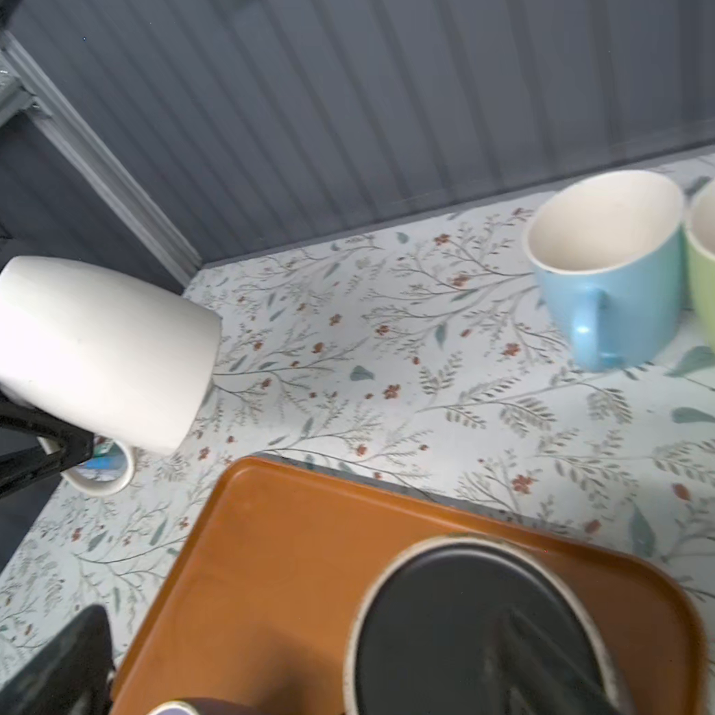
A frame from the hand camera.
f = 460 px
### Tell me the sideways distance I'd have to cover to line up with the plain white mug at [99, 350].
Left by 9.0 cm

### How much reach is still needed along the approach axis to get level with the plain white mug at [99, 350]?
13.3 cm

